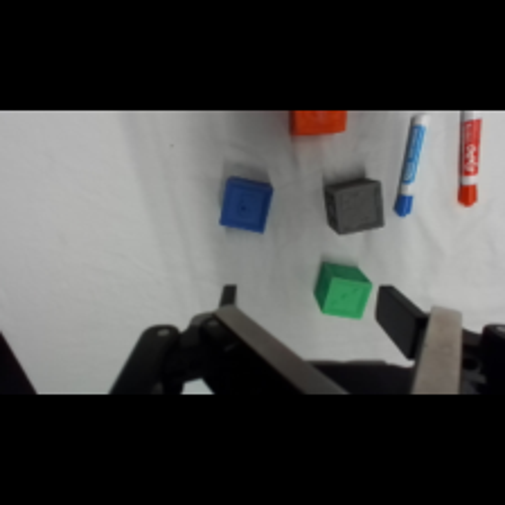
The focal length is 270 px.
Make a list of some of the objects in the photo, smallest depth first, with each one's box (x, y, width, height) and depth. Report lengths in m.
blue cube: [221, 178, 52, 56]; 0.322 m
gray cube: [325, 178, 58, 56]; 0.324 m
red marker: [458, 110, 24, 97]; 0.330 m
blue marker: [395, 115, 36, 101]; 0.358 m
green cube: [316, 264, 56, 56]; 0.361 m

